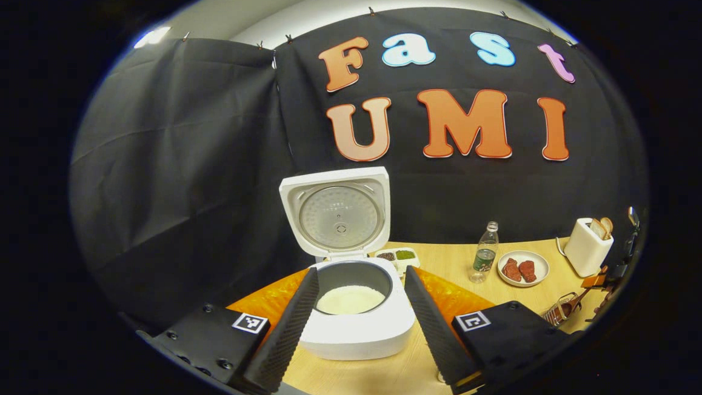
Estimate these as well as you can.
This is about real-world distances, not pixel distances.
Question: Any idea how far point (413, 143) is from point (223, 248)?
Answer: 92.3 cm

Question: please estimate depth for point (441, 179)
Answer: 68.9 cm

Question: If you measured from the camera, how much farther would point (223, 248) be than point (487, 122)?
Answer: 16.0 cm

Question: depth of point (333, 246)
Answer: 49.5 cm

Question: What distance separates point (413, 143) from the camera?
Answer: 70.8 cm

